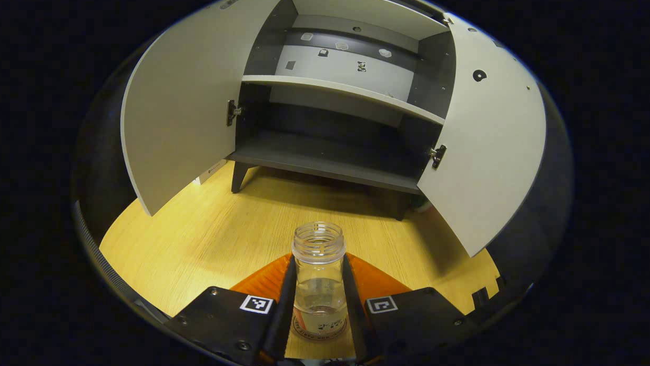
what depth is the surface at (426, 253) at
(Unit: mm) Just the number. 317
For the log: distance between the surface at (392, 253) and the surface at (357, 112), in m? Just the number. 0.466
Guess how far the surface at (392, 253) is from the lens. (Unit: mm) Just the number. 310
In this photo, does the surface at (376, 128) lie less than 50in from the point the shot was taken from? Yes
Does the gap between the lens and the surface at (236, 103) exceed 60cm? No
